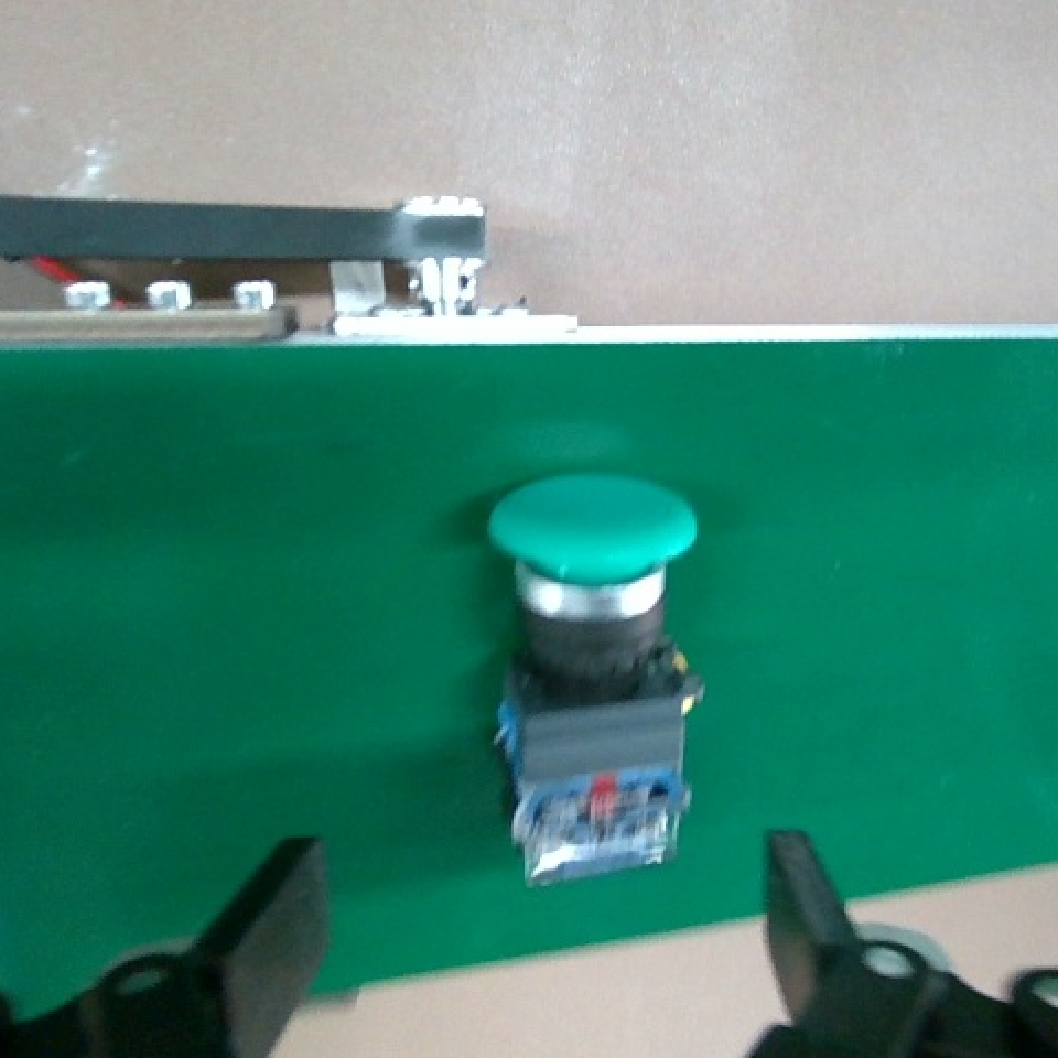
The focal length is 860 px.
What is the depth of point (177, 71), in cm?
19.7
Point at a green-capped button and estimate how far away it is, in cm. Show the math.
Pixel: (578, 527)
Edge pixels: (490, 530), (695, 530)
Span in the image = 695 − 490 = 205 px
Actual span ≈ 4.1 cm
Distance = focal length × actual span ÷ span in the image = 860 × 4.1 ÷ 205 = 17.2 cm
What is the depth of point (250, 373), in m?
0.16
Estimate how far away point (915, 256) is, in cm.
25.3
